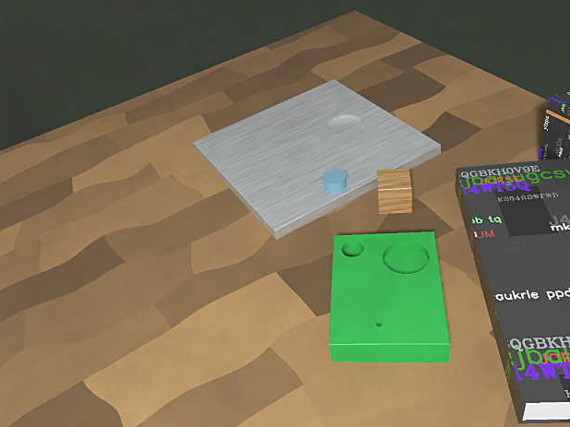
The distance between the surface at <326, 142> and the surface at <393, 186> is 12.4cm.
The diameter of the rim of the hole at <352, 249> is 1.8cm.
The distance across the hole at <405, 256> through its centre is 3.7cm.
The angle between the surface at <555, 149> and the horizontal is 90°.
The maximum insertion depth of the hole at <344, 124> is 0.4cm.
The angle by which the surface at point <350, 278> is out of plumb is 90°.
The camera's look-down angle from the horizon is 41°.
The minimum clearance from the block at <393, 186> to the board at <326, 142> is 0.9cm.
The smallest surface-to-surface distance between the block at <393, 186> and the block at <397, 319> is 4.8cm.
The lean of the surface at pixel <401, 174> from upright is 90°.
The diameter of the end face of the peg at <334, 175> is 2.3cm.
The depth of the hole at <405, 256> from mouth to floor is 0.8cm.
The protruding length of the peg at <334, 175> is 1.1cm.
